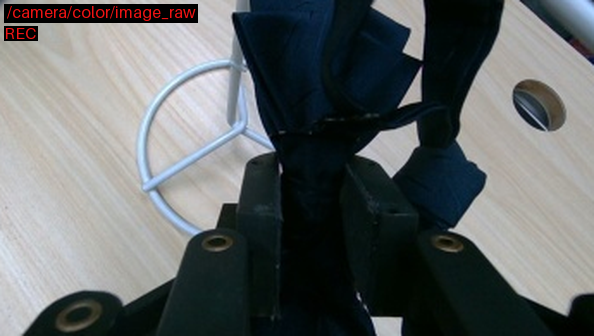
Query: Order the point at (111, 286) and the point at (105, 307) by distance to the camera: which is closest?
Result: The point at (105, 307)
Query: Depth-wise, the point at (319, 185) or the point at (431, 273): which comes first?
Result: The point at (431, 273)
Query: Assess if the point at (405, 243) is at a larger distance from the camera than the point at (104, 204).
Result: Nope
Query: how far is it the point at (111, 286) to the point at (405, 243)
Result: Roughly 0.196 m
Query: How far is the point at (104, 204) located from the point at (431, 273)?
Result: Roughly 0.216 m
